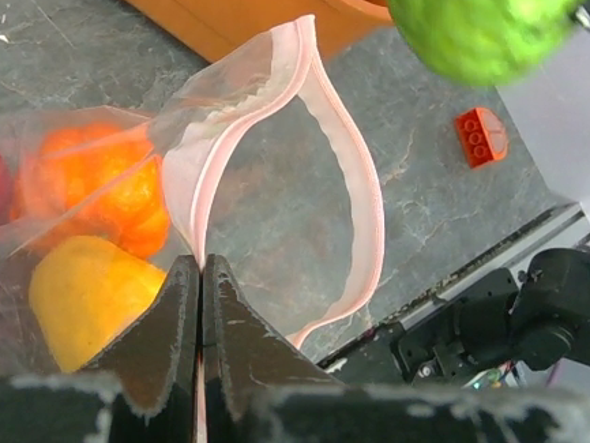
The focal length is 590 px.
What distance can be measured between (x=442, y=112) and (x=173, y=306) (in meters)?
0.64

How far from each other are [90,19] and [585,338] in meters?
0.47

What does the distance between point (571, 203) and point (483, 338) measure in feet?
1.11

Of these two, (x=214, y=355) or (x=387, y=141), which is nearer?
(x=214, y=355)

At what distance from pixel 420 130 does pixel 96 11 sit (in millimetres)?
371

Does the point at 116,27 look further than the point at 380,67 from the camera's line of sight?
No

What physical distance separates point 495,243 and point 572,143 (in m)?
0.20

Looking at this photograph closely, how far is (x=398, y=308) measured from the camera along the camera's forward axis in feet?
1.89

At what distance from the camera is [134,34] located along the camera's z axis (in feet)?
1.58

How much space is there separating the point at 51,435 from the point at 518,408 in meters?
0.03

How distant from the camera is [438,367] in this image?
56.2 cm

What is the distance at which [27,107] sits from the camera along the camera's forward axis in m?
0.41

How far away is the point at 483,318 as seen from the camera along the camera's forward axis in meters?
0.56

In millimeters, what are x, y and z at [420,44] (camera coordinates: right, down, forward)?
(44, -64, 219)

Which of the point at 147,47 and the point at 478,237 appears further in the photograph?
the point at 478,237

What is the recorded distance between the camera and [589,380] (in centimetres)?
71.3

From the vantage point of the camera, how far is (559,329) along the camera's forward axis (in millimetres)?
491

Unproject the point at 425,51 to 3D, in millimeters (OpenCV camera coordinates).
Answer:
(46, -62, 219)

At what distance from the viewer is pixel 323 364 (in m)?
0.51

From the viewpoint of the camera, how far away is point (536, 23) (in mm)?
203

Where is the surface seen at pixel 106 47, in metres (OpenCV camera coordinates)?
(-0.154, -0.143, 0.461)

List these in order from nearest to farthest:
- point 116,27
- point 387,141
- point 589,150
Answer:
1. point 116,27
2. point 387,141
3. point 589,150

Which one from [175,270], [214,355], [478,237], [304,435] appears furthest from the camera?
[478,237]
